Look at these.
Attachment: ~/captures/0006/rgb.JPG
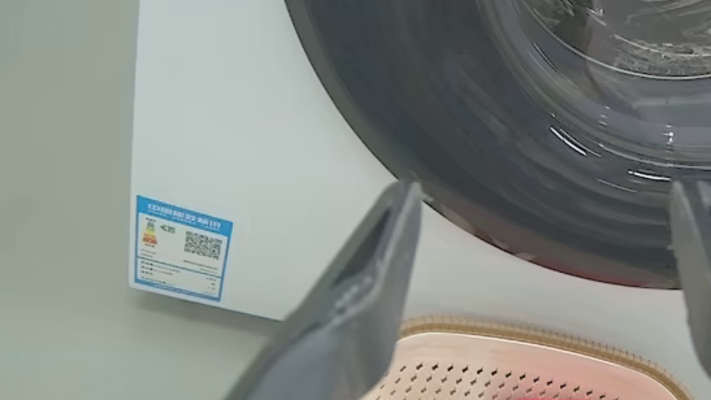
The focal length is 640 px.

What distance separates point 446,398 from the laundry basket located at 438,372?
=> About 30 millimeters
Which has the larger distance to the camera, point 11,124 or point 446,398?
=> Point 11,124
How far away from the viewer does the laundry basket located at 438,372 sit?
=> About 506 millimeters
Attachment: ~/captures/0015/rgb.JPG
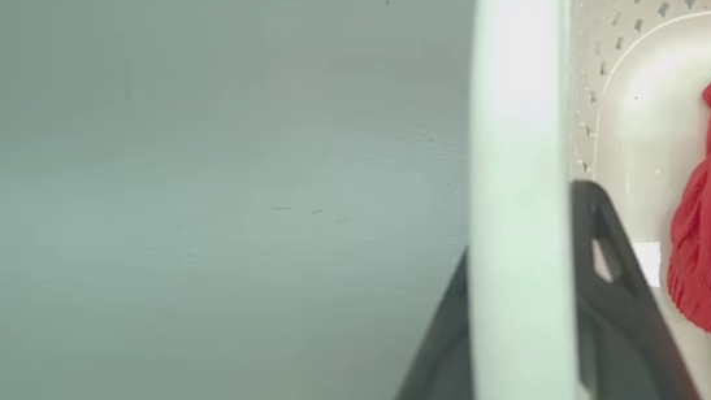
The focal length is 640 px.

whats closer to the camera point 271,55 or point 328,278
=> Point 328,278
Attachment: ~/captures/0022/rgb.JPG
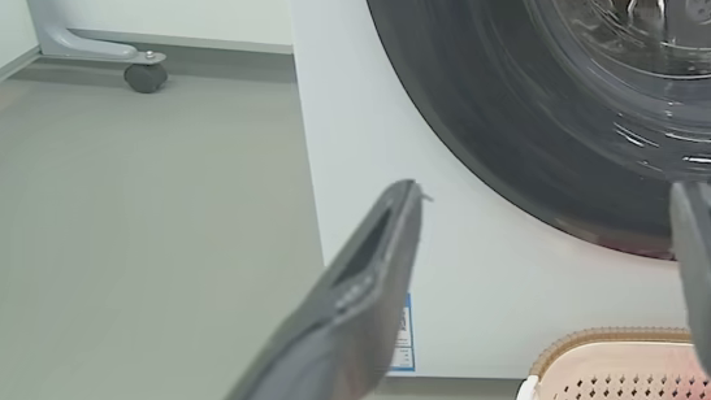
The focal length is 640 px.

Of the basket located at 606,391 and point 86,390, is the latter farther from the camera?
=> Yes
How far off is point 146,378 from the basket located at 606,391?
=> About 484 millimeters
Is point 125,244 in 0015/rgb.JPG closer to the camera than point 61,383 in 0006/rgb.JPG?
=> Yes
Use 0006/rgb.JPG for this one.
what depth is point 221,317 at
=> About 643 millimeters
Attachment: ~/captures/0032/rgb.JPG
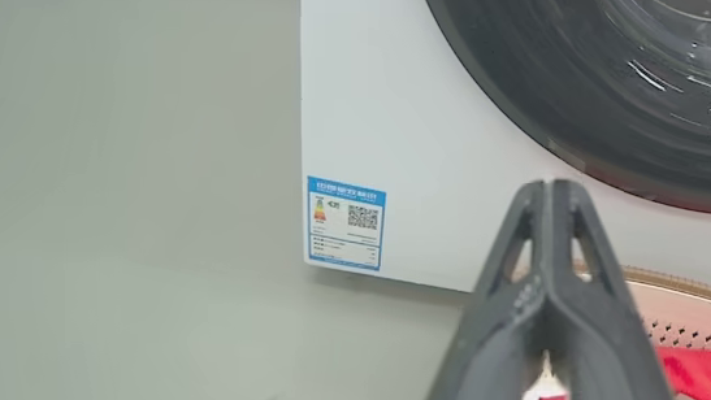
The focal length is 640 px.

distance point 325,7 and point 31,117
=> About 536 millimeters
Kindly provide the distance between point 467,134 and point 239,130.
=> About 435 millimeters
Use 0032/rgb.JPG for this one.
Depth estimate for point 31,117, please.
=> About 871 millimeters
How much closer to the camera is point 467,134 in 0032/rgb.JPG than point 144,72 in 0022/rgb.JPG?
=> 851 millimeters
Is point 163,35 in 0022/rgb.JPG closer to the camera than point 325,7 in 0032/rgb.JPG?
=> No
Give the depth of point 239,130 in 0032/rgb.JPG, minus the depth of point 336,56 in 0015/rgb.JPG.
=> 467 millimeters
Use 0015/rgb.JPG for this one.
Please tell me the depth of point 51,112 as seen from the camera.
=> About 440 millimeters
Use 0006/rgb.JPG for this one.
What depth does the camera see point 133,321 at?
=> About 626 millimeters
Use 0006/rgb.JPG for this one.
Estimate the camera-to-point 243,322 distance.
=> About 643 millimeters
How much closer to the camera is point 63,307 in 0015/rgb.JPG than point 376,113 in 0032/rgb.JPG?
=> 111 millimeters
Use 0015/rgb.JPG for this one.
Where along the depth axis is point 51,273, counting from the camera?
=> About 420 millimeters
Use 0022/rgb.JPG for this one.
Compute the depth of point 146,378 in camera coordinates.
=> About 754 millimeters
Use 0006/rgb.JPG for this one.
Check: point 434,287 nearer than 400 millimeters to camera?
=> No
